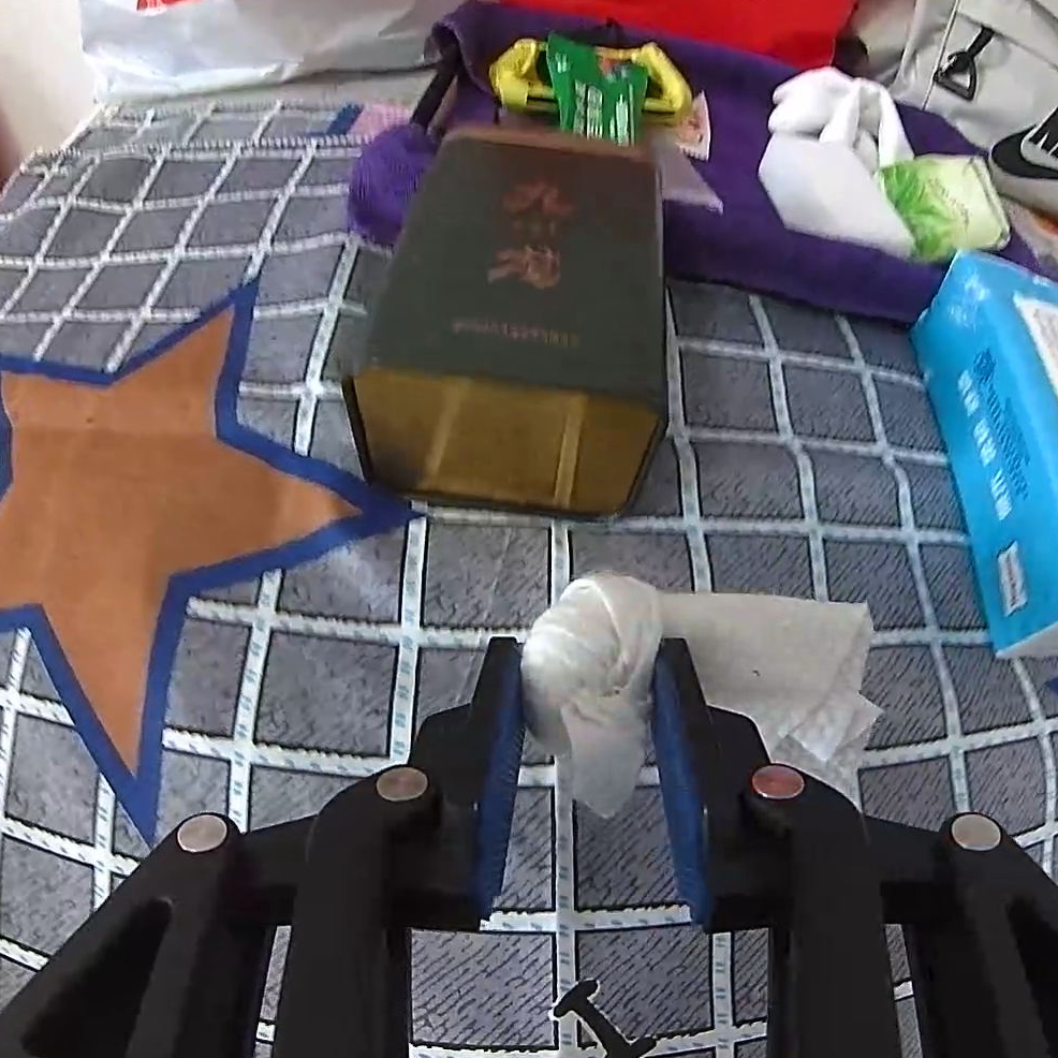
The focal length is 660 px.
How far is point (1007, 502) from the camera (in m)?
0.203
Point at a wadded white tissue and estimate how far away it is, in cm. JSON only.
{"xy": [596, 657], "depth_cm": 10.7}
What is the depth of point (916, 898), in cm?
5.9
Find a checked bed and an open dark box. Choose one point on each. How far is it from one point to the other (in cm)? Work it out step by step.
Checked bed: at (275, 605), depth ≈ 17.2 cm
Open dark box: at (504, 346), depth ≈ 15.3 cm
Offset across the image ≈ 9.7 cm
Depth offset = 17.2 - 15.3 = 1.9 cm
Straight-line distance = √(offset across the image² + depth offset²) = √(9.7² + 1.9²) = 9.9 cm
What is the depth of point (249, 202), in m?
0.255
